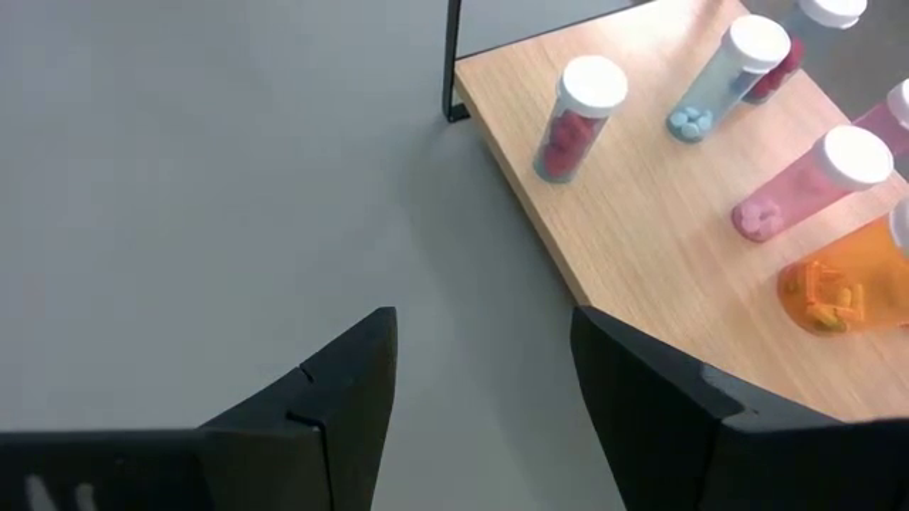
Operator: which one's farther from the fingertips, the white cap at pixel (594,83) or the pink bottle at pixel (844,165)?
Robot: The pink bottle
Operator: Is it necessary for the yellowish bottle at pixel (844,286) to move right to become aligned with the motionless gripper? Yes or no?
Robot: No
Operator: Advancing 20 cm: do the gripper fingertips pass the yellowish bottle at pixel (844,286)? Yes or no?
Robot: Yes
